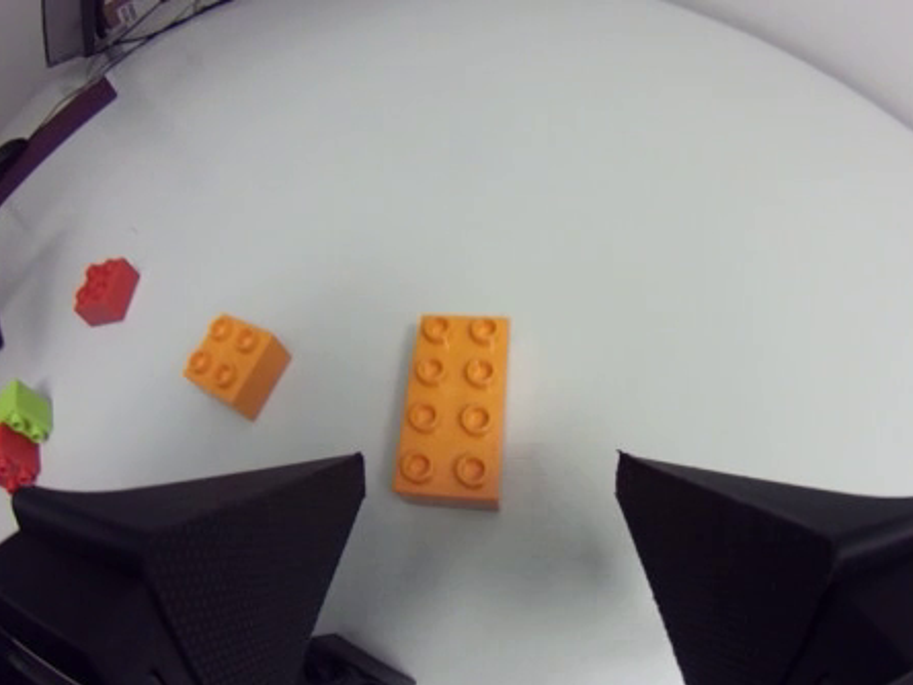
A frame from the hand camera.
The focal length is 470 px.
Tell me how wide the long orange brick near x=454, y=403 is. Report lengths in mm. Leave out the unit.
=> 30
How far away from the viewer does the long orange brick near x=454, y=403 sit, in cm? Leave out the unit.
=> 14.5
